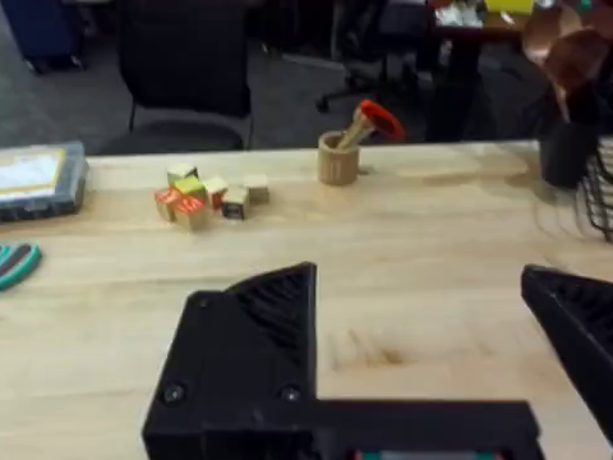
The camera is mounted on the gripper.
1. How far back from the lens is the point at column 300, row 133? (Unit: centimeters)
262.2
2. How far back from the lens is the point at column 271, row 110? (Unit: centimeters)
284.8
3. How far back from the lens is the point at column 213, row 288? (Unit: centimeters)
53.4
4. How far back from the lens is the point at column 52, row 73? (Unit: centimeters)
330.5
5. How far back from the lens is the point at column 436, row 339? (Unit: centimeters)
48.0
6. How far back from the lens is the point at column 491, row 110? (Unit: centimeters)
273.1
